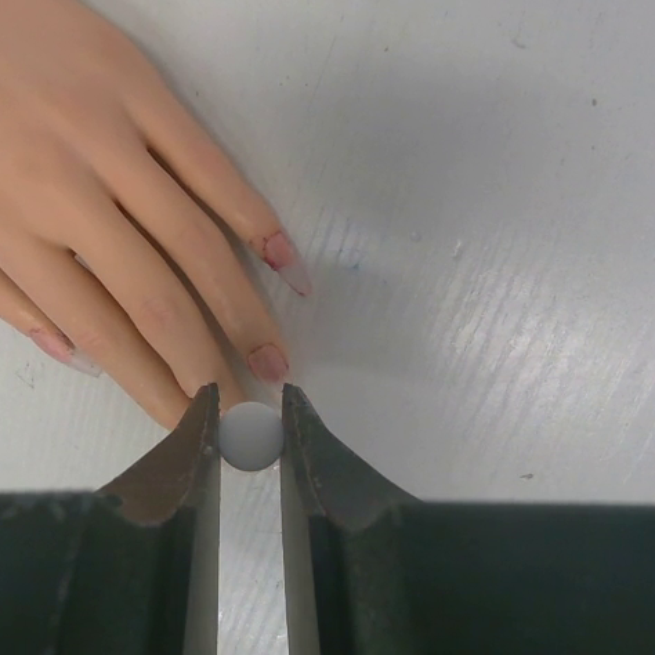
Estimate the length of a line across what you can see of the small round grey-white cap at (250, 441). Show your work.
Actual size ≈ 1.6 cm
Opposite edges: (250, 401), (250, 471)
Apparent size = 471 - 401 = 70 px
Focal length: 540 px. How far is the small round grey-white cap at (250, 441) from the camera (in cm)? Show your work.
Distance from the camera = focal length * actual size / apparent size = 540 * 1.6 / 70 = 12.3 cm
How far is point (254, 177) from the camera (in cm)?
15.8
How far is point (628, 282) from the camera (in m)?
0.14
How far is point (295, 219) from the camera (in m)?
0.16
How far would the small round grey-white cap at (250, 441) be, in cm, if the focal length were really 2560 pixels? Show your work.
Distance from the camera = focal length * actual size / apparent size = 2560 * 1.6 / 70 = 58.5 cm
